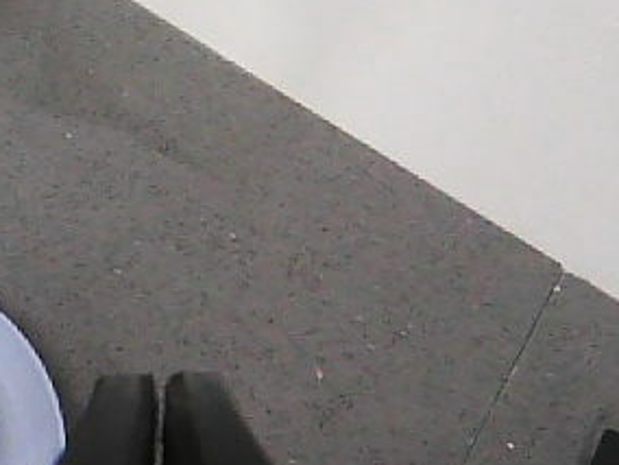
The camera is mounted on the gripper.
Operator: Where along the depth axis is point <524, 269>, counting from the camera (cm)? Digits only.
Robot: 71.0
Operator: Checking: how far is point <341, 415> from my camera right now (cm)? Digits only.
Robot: 59.0
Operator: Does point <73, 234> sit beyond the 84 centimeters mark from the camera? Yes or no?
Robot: no
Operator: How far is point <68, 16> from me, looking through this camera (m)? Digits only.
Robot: 0.727
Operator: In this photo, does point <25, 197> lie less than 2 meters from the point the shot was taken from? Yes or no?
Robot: yes
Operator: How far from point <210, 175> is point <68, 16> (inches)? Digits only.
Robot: 6.5
